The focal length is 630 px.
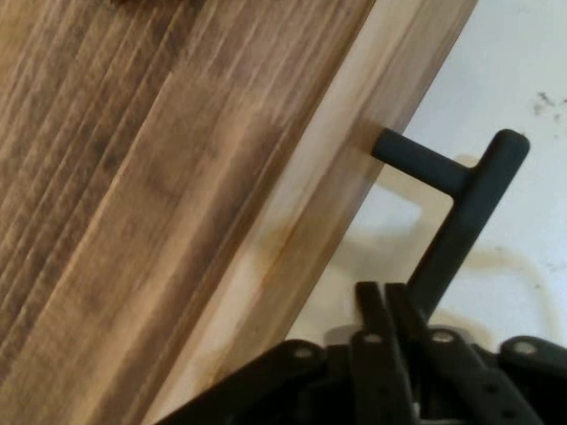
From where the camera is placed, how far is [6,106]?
0.238m

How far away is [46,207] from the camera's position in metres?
0.231

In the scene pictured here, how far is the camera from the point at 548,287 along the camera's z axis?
12.23 inches

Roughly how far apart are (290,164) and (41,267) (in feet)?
0.322

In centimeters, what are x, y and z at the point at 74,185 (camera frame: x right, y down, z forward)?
(-7.5, -1.0, 22.9)

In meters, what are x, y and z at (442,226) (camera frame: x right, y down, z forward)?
(0.065, 0.006, 0.259)

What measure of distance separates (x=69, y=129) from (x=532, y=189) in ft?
0.715

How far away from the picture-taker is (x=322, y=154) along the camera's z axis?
224 mm

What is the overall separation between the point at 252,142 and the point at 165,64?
43 millimetres

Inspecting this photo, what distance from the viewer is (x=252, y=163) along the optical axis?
0.697ft

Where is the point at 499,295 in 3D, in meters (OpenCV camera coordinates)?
(0.106, 0.041, 0.316)

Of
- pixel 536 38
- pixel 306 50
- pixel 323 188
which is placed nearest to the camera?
pixel 306 50

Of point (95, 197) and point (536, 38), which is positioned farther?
point (536, 38)

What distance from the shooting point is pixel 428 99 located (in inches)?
13.06

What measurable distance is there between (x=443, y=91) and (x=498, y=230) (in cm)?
7.6

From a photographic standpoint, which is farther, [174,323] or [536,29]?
[536,29]

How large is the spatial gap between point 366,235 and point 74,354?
16.6cm

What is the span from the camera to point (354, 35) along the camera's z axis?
0.706 feet

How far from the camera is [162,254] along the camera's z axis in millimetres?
218

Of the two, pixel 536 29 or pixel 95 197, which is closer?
pixel 95 197

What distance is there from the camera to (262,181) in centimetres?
21.4

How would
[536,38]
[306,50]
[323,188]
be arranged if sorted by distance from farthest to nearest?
[536,38] → [323,188] → [306,50]

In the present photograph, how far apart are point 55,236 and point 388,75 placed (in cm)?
13.4
